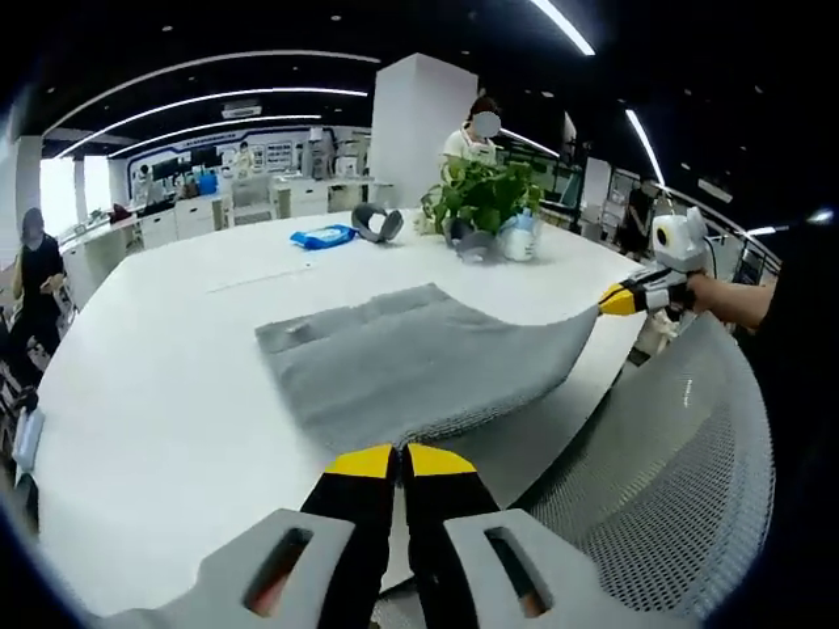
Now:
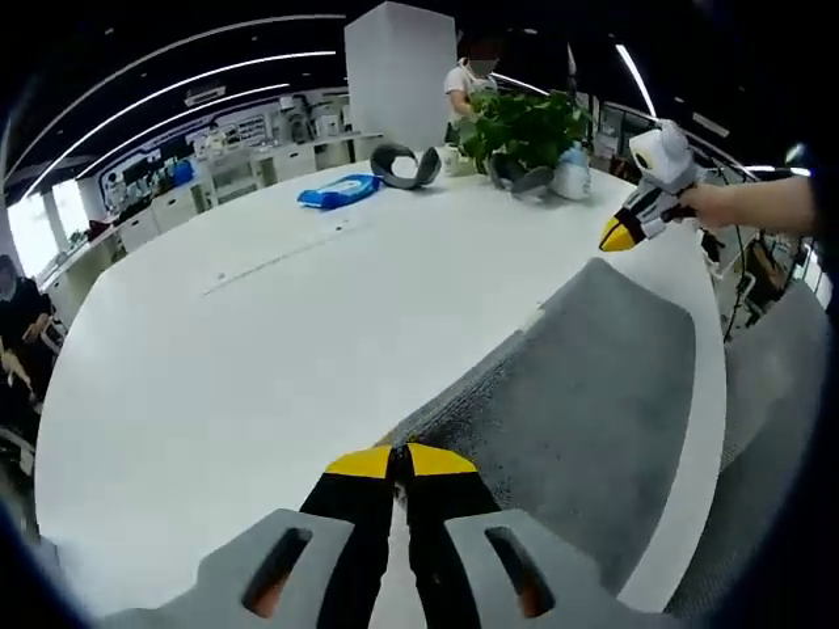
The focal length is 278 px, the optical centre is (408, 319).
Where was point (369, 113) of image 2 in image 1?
[384, 161]
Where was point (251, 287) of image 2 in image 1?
[242, 292]
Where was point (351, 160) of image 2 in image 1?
[363, 204]
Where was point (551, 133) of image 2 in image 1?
[498, 201]
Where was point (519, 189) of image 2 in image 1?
[463, 248]
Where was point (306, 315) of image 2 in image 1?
[268, 312]
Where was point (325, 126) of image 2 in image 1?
[344, 167]
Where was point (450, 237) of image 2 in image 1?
[379, 280]
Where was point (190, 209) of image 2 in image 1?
[209, 220]
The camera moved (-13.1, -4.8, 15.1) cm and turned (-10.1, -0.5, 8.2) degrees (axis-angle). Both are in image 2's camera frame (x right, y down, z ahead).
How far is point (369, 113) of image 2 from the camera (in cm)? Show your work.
Same point in image 1: (384, 161)
Lens distortion: too large to triangulate
Depth by eye ≈ 277.3 cm
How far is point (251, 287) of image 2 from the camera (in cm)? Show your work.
Same point in image 1: (242, 292)
Lens distortion: too large to triangulate
Depth by eye ≈ 30.8 cm
